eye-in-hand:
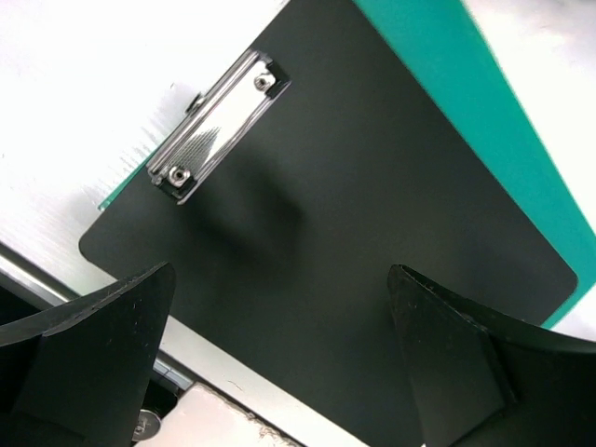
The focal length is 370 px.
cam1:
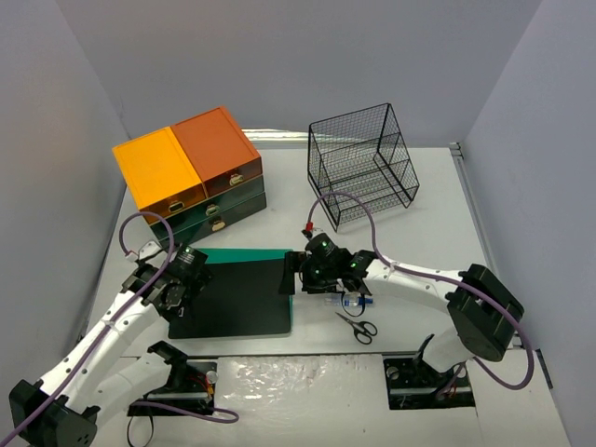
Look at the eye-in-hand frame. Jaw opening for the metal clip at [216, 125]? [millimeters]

34

